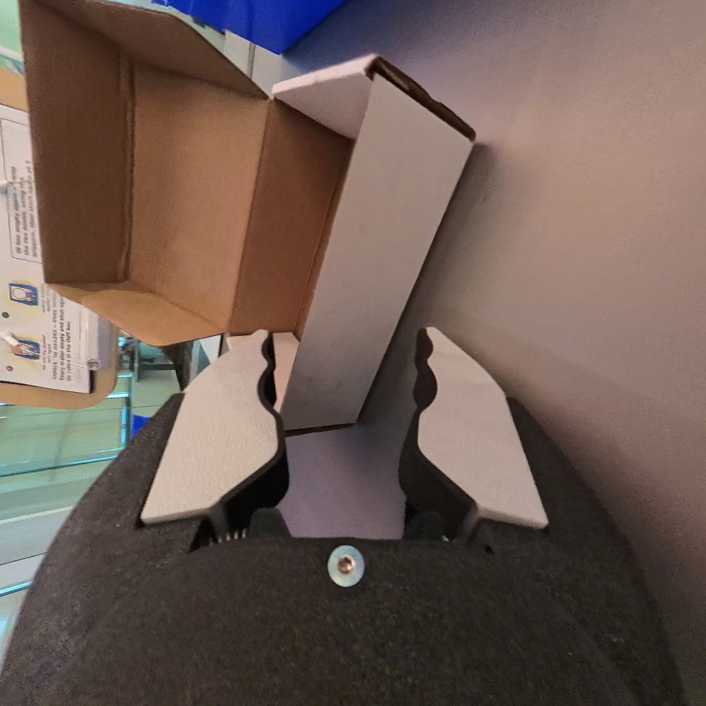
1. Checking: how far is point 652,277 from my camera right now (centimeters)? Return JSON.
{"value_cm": 8.3}
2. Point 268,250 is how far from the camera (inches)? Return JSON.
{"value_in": 8.0}
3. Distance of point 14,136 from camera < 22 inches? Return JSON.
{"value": true}
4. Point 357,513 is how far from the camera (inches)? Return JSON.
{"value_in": 7.2}
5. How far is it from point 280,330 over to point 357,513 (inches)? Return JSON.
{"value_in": 5.5}
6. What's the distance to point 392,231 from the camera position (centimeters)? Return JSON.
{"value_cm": 12.6}
